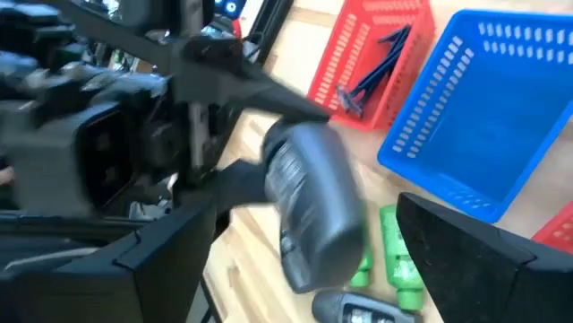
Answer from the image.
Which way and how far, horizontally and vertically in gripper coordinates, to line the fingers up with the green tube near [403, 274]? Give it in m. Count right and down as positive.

(0.102, 0.142)

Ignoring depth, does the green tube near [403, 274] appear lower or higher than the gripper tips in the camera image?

Lower

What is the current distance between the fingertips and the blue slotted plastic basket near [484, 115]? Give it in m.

0.246

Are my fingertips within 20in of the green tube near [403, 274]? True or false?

True

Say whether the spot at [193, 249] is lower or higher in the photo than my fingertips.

Lower

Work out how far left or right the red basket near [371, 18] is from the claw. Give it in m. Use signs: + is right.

0.099

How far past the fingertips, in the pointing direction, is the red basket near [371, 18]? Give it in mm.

314

